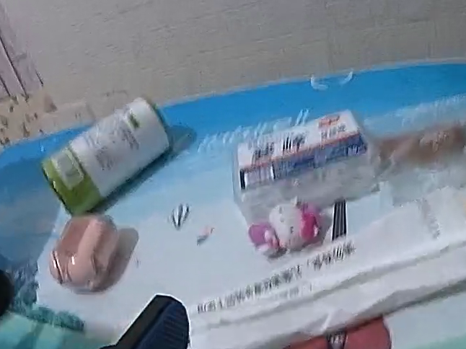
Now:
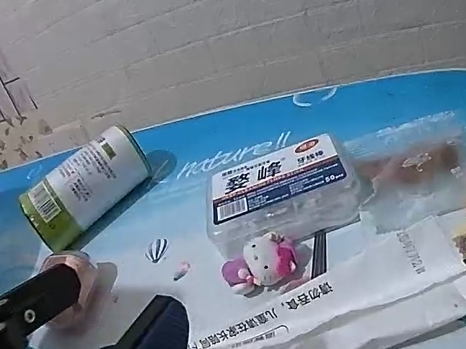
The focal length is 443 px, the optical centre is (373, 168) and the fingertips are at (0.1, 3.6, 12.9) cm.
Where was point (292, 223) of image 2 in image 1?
[316, 191]
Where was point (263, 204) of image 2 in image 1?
[288, 173]
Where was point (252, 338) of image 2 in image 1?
[277, 294]
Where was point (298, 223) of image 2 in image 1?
[321, 191]
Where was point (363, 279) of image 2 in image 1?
[383, 242]
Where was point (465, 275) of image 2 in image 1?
out of view
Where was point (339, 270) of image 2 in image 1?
[360, 233]
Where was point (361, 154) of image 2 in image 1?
[380, 132]
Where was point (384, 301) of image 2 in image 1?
[403, 262]
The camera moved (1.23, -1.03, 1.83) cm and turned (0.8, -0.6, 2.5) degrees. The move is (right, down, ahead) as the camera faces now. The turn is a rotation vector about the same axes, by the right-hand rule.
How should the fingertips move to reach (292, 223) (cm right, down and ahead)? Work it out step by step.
Same point in image 1: (316, 191)
Lens distortion: small
Corrected for the turn = (316, 191) rotated by (-0.8, 0.6, -2.5) degrees = (322, 200)
Shift in x = 322 − 292 = 30 px
Pixels from centre = 322 − 373 = -51 px
Depth = (focal length × move right − pixels from centre × move ahead) / shift = (443 × 1.23 − (-51) × 1.83) / 30 = (544.89 − (-93.33)) / 30 = 638.22 / 30 = 21.3 cm
Right of the camera = (x − centre x) × depth / focal length = (292 − 373) × 21.3 / 443 = -3.9 cm
Down from the camera = (y − centre y) × depth / focal length = (223 − 168) × 21.3 / 443 = 2.6 cm
From the fingertips = (right, down, depth) − fingertips = (-3.9, 2.6, 21.3) − (0.1, 3.6, 12.9) = (-4.0, -1.0, 8.4) cm
Between the fingers? no
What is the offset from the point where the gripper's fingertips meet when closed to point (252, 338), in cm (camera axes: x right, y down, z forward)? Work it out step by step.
Same point in image 1: (277, 294)
Lens distortion: too large to triangulate
Depth ≈ 17.1 cm
Right of the camera ≈ -5.1 cm
Down from the camera ≈ 7.1 cm
From the fingertips = (right, down, depth) − fingertips = (-5.1, 7.1, 17.1) − (0.1, 3.6, 12.9) = (-5.2, 3.5, 4.2) cm
Between the fingers? no
